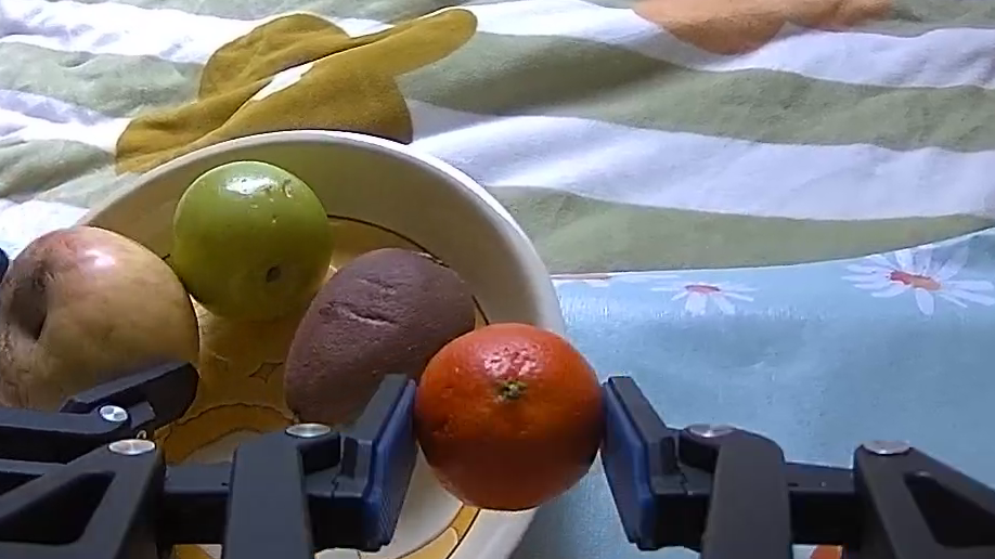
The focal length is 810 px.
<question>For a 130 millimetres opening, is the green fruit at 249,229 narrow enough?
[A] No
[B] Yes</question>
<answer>B</answer>
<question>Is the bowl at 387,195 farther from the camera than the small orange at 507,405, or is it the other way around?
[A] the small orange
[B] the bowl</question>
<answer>B</answer>
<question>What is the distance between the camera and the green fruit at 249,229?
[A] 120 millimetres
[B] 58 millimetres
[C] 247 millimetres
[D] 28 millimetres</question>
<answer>C</answer>
